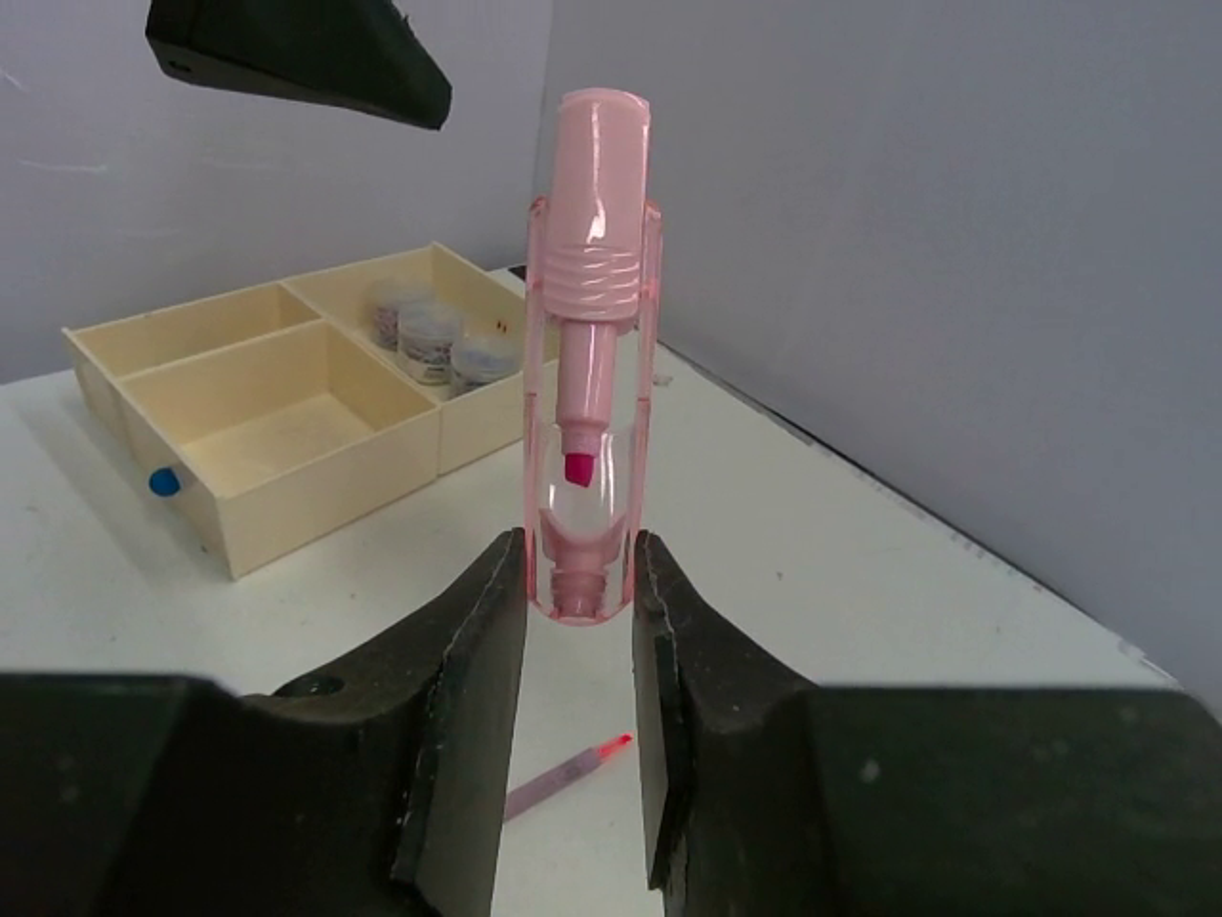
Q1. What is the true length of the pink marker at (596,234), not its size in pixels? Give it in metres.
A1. about 0.10 metres

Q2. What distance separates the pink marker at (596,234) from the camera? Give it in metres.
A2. about 0.14 metres

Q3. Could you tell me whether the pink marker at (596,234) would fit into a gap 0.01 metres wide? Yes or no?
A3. no

